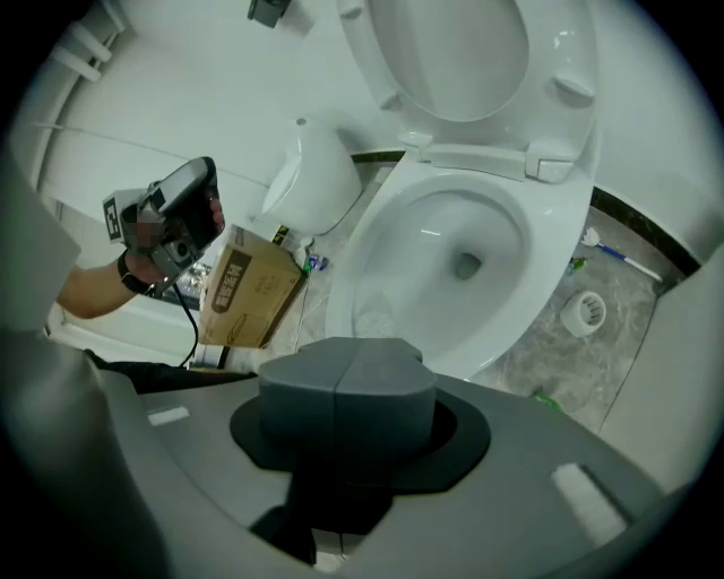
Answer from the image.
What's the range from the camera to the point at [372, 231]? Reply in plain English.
That's 354 millimetres.
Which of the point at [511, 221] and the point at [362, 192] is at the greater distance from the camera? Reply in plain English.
The point at [362, 192] is the more distant one.
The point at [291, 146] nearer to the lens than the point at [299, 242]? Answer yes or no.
Yes.
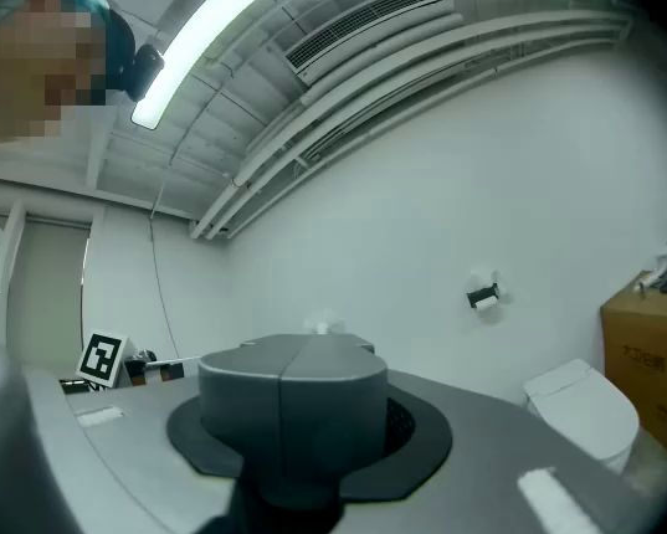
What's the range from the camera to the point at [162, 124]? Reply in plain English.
That's 895 millimetres.
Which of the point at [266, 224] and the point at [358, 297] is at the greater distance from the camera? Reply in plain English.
The point at [266, 224] is the more distant one.
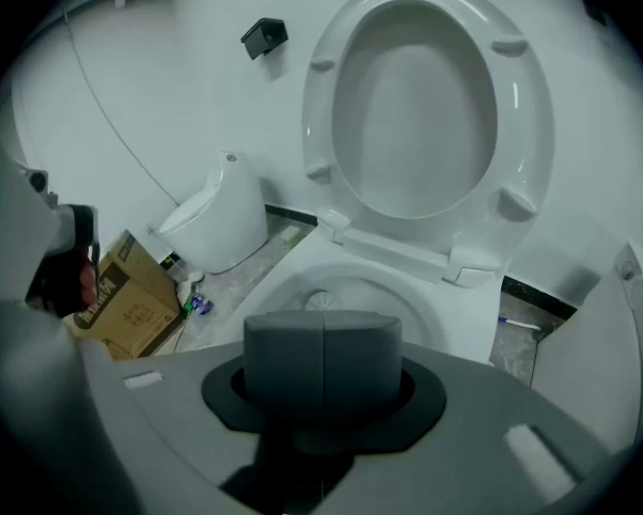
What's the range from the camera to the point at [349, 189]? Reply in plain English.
That's 233 millimetres.
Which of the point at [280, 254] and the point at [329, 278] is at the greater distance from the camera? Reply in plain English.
The point at [280, 254] is the more distant one.
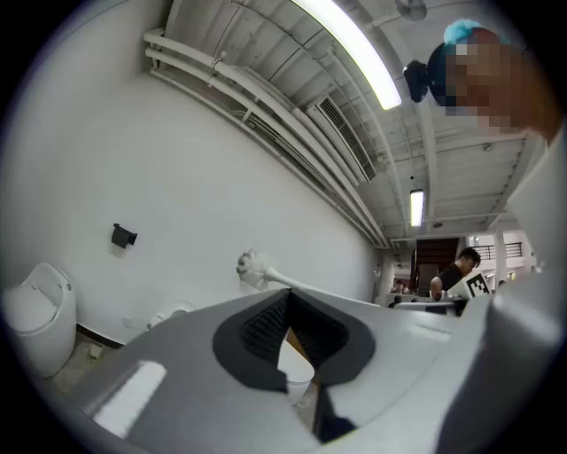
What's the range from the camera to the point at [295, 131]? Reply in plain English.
That's 1282 millimetres.
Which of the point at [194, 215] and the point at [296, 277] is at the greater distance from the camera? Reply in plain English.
The point at [296, 277] is the more distant one.
